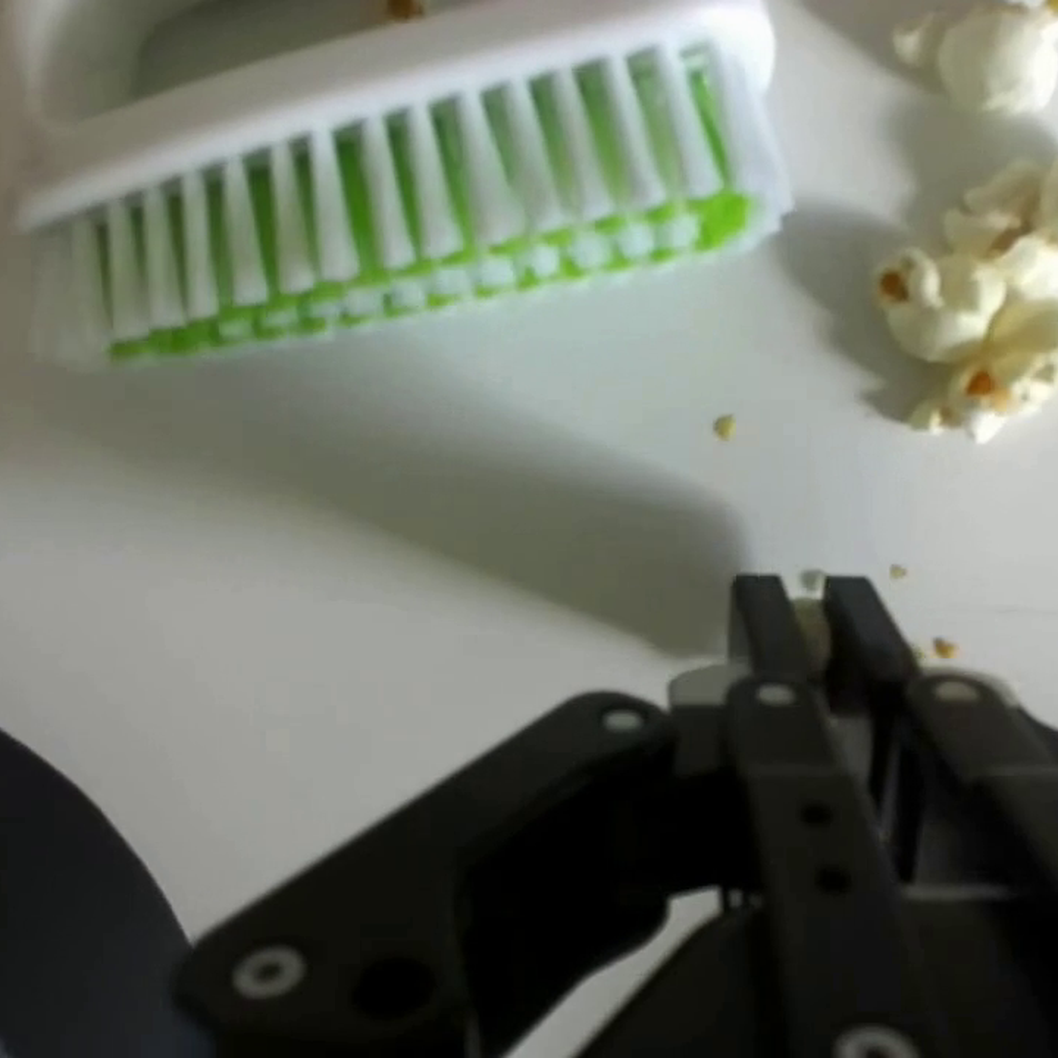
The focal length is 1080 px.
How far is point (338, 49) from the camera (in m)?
0.13
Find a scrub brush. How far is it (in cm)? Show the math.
Pixel: (507, 149)
Opposite edges: (18, 182), (786, 182)
Span in the image = 786 − 18 = 768 px
Physical span ≈ 9.9 cm
Depth = focal length × physical span ÷ span in the image = 1080 × 9.9 ÷ 768 = 13.9 cm
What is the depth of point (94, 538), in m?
0.18
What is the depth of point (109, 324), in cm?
14.2
